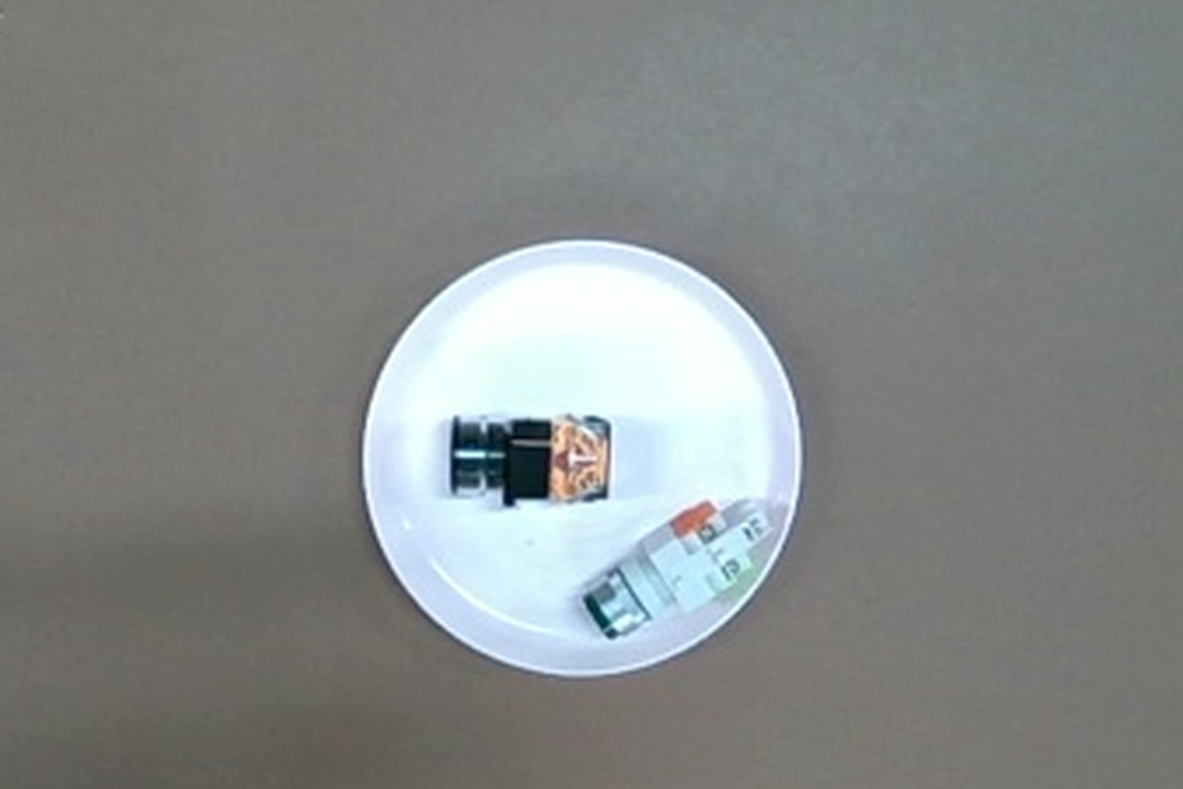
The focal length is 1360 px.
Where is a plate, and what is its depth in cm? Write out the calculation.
Pixel: (567, 333)
Edges: (364, 459), (800, 459)
Size in the image = 800 − 364 = 436 px
True size ≈ 18.6 cm
Distance from the camera = focal length × true size / size in the image = 1360 × 18.6 / 436 = 58.0 cm
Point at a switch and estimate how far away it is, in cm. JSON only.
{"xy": [682, 567], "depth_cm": 55.9}
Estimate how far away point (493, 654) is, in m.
0.589
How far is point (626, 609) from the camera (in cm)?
57.1
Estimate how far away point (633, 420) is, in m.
0.582
